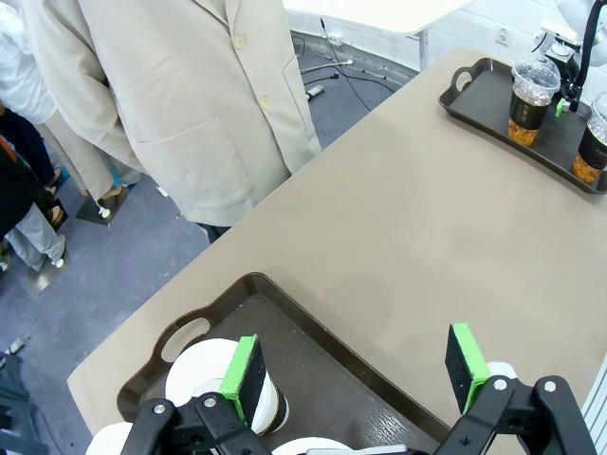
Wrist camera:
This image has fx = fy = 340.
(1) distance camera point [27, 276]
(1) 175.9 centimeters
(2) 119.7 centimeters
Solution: 1
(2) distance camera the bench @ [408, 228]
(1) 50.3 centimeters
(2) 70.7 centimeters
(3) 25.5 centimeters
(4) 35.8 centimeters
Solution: 1
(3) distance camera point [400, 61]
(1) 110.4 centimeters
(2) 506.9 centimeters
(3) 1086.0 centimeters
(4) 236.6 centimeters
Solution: 4
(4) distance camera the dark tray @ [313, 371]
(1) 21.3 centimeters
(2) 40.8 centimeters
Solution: 2
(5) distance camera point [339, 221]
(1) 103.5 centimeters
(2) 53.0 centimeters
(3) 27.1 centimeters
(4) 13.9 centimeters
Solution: 2
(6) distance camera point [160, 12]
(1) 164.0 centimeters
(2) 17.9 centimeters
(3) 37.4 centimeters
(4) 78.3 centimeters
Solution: 3
